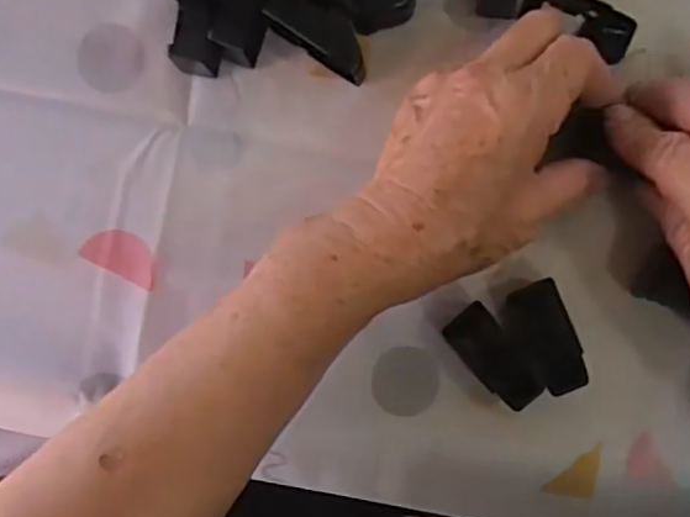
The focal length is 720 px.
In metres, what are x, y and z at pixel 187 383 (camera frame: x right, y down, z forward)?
(-0.057, 0.047, 0.268)

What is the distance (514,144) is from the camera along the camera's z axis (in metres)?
0.276

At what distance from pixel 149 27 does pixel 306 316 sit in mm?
177

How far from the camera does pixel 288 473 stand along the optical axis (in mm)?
348

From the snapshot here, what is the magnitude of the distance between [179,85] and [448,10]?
0.130 m

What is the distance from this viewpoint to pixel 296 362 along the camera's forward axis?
0.903 ft

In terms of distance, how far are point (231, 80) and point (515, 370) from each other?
19.0cm

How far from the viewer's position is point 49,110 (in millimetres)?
369

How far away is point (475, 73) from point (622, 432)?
6.71 inches

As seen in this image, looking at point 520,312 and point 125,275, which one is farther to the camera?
point 125,275

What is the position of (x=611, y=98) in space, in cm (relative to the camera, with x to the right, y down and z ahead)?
(11.6, -6.8, 31.5)

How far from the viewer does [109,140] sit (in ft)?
1.195

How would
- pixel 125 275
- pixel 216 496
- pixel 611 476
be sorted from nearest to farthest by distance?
pixel 216 496, pixel 611 476, pixel 125 275

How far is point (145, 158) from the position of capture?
36.0 cm

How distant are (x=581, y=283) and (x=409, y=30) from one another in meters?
0.142

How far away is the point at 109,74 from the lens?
367 millimetres

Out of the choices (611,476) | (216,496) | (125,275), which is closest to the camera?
(216,496)

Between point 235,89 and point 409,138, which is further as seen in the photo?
point 235,89

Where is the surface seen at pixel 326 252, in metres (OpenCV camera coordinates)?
(-0.006, -0.001, 0.278)

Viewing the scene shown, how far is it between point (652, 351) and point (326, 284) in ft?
0.516

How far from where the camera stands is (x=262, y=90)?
0.360 m

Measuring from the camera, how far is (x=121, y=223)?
14.21 inches

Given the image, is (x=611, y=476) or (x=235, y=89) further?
(x=235, y=89)
